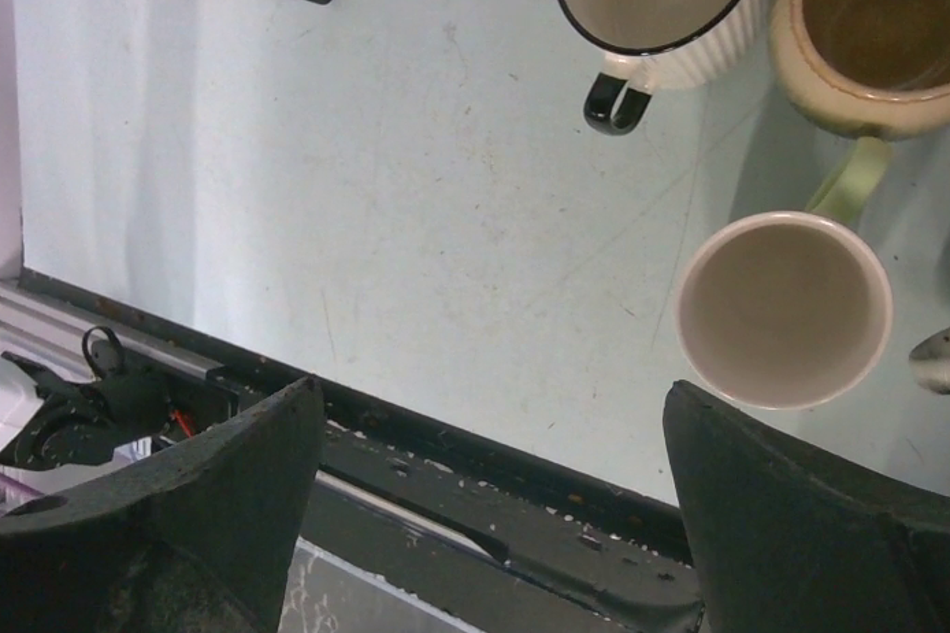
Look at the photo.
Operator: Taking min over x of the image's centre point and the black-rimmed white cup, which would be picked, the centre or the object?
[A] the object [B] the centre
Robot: [B]
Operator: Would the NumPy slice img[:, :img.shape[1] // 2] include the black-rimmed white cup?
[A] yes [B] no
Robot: [B]
